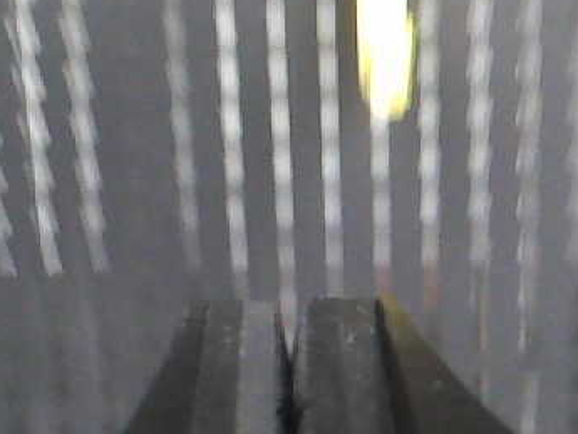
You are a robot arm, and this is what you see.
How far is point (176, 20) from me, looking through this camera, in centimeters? 26.2 cm
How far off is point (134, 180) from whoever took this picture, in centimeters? 27.9 cm
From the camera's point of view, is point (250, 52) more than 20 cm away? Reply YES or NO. YES
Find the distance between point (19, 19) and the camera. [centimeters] 26.3 cm
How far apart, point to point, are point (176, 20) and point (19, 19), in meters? 0.051 m
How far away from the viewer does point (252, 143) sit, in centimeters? 27.3 cm
